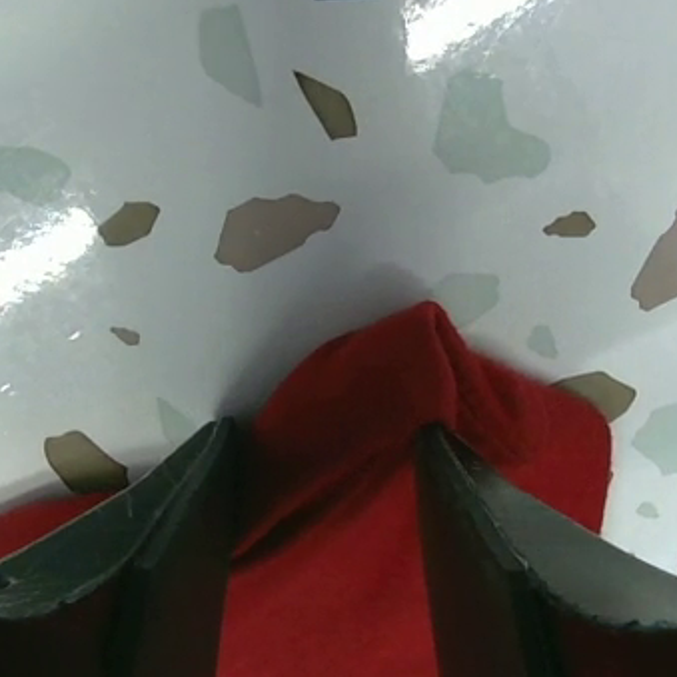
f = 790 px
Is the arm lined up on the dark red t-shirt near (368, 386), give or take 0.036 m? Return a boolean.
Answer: true
